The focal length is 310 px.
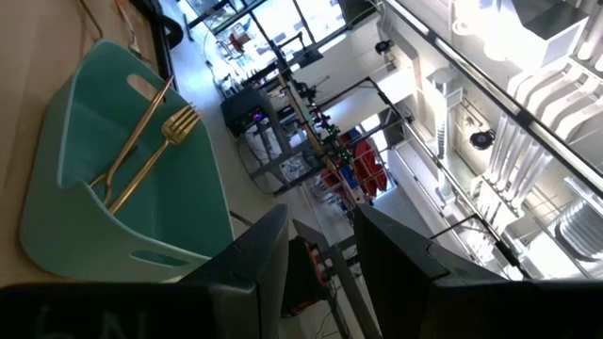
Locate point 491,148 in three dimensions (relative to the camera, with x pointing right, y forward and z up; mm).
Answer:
(2242, 3579, 240)

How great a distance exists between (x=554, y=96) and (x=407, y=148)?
7.068 ft

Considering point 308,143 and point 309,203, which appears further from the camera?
point 309,203

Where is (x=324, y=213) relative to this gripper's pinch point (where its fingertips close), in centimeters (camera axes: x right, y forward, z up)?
(35.9, 452.6, -64.9)

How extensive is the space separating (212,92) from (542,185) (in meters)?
3.79

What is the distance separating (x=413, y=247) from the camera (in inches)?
2.94

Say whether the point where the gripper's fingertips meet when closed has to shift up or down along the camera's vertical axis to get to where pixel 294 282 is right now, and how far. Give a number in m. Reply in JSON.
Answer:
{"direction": "down", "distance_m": 0.853}

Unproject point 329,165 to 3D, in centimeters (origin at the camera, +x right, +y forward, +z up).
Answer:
(33.7, 354.9, 4.1)

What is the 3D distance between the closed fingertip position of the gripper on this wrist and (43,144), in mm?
241

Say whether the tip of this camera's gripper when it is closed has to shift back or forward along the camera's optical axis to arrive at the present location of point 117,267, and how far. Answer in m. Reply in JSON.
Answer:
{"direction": "forward", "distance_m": 0.094}

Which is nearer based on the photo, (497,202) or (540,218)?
(540,218)

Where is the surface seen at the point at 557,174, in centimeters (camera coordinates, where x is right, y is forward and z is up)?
(239.5, 283.4, -5.5)

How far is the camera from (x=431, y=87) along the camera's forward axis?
12.731 ft

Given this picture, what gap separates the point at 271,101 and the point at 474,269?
145.72 inches

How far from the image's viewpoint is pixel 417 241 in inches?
3.06

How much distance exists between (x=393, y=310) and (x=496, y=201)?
14.318 ft

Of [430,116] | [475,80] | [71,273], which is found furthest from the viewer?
[430,116]

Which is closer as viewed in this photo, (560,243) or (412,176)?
(560,243)

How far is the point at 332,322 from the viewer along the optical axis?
2.81 meters

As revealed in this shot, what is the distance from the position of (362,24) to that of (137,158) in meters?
4.46

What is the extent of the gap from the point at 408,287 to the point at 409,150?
15.143ft

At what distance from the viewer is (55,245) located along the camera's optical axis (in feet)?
0.60

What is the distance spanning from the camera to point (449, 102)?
372.9 cm

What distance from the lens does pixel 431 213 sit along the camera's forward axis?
435.2cm

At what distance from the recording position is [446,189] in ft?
14.27

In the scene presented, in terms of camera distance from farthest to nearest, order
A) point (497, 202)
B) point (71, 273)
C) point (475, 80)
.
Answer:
point (497, 202), point (475, 80), point (71, 273)

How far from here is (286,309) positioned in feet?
7.57
